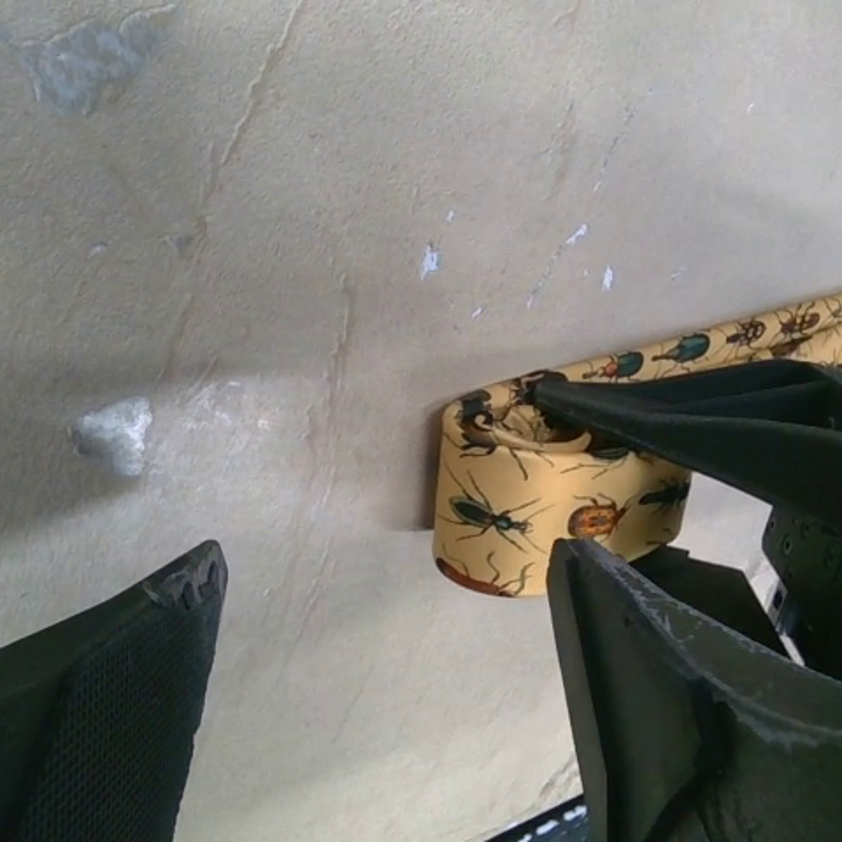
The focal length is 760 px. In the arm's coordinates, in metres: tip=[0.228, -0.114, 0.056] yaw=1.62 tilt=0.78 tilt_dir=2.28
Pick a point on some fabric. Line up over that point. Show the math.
Fabric: at (541, 483)
Where the gripper would land: (284, 471)
Error right in the image ≈ 0.054 m
Error up in the image ≈ -0.006 m
Image right, in the arm's axes = (cos(yaw), sin(yaw)) = (cos(1.62), sin(1.62)) = (-0.049, 0.999)
Image up, in the arm's axes = (-sin(yaw), cos(yaw)) = (-0.999, -0.049)
Move = error right · image right + error up · image up = 0.054 · (-0.049, 0.999) + (-0.006) · (-0.999, -0.049) = (0.003, 0.054) m
New position = tip + move = (0.228, -0.114) + (0.003, 0.054) = (0.231, -0.060) m
Distance to move = √(0.003² + 0.054²) = 0.054 m
Lined up before the move (within 0.02 m)? 0.054 ≥ 0.02, so no
